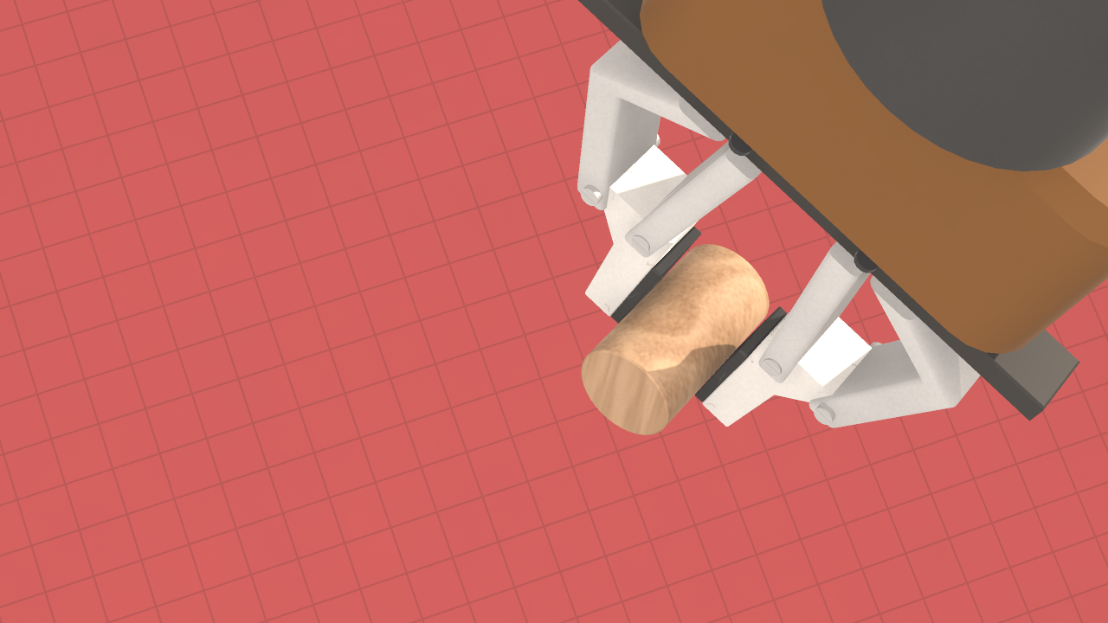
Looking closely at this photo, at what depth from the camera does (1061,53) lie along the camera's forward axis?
0.367 metres

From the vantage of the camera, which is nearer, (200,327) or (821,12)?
(821,12)

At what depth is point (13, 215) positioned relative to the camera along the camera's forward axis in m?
1.456

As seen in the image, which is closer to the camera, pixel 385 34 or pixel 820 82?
pixel 820 82

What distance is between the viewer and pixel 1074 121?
38.4 cm

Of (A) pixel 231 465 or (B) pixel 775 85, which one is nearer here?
(B) pixel 775 85

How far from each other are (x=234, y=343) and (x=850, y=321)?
1.313 feet

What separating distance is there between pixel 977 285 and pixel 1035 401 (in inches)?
1.30

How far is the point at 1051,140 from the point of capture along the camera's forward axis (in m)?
0.389

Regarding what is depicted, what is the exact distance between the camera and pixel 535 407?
1.451 m

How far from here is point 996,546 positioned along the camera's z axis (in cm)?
145.2

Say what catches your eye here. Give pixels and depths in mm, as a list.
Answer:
- cylinder (675,339): 502 mm

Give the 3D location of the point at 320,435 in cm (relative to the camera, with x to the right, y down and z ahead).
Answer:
(-14.8, 7.9, 143.4)

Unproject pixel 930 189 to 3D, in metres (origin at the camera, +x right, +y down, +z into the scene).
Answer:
(0.070, -0.023, 0.422)

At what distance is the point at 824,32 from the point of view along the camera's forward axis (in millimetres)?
414

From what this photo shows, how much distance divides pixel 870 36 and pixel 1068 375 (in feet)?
0.336

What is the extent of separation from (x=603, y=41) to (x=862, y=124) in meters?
1.112

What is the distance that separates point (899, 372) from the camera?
1.544 feet
